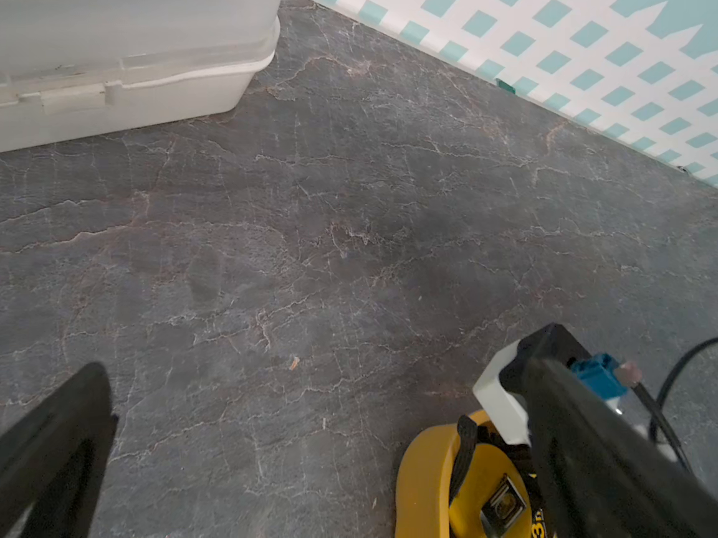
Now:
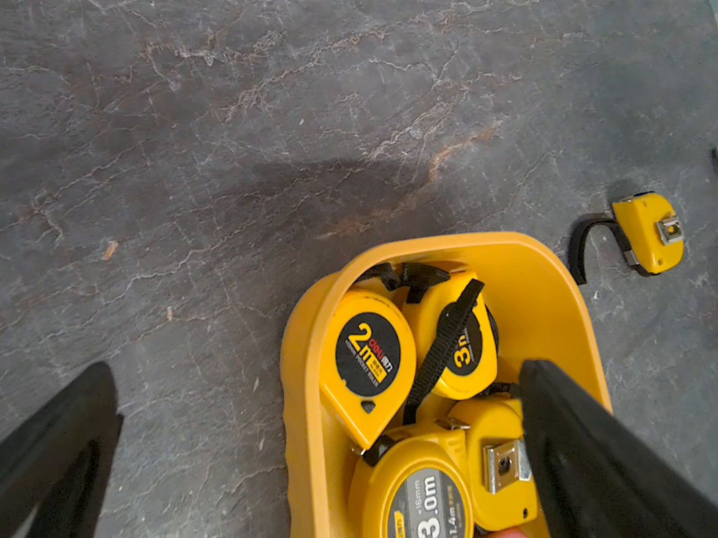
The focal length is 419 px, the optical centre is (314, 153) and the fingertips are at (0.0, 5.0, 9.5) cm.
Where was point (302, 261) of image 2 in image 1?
[413, 409]
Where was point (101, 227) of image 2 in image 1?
[291, 345]
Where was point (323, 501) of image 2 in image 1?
out of view
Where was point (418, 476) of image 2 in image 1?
out of view
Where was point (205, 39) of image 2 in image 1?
[364, 226]
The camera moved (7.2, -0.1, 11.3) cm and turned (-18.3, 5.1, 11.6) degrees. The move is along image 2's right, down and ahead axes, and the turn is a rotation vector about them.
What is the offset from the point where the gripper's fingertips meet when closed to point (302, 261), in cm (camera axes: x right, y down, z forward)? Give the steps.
Match in image 1: (413, 409)
Lens distortion: small
Corrected for the turn = (413, 409) rotated by (18.3, -5.1, -11.6) degrees = (395, 231)
Shift in x = 395 - 302 = 93 px
Pixels from centre = 395 - 314 = 81 px
Depth = (focal length * move right - pixels from centre * move ahead) / shift = (419 * 7.2 - 81 * 11.3) / 93 = (3016.8 - 915.3) / 93 = 2101.5 / 93 = 22.6 cm
Right of the camera: about -0.6 cm
Down from the camera: about 5.5 cm
Offset = (right, down, depth) - fingertips = (-0.6, 5.5, 22.6) - (0.0, 5.0, 9.5) = (-0.6, 0.5, 13.1) cm
Between the fingers? no
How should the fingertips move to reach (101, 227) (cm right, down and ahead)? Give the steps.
Match in image 1: (291, 345)
Lens distortion: small
Corrected for the turn = (291, 345) rotated by (18.3, -5.1, -11.6) degrees = (280, 205)
Shift in x = 280 - 101 = 179 px
Pixels from centre = 280 - 314 = -34 px
Depth = (focal length * move right - pixels from centre * move ahead) / shift = (419 * 7.2 - (-34) * 11.3) / 179 = (3016.8 - (-384.2)) / 179 = 3401 / 179 = 19.0 cm
Right of the camera: about -9.7 cm
Down from the camera: about 3.2 cm
Offset = (right, down, depth) - fingertips = (-9.7, 3.2, 19.0) - (0.0, 5.0, 9.5) = (-9.7, -1.8, 9.5) cm
Between the fingers? no
